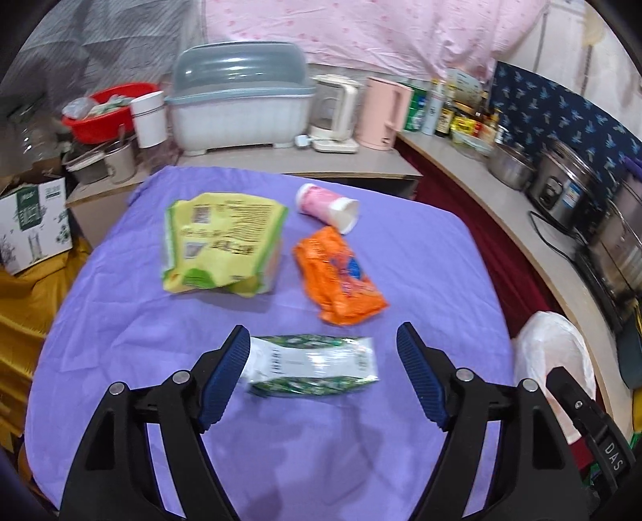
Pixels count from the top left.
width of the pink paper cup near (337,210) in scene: 0.046 m
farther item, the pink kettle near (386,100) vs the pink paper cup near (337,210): the pink kettle
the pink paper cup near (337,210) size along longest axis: 0.108 m
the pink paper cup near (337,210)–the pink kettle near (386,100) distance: 0.545 m
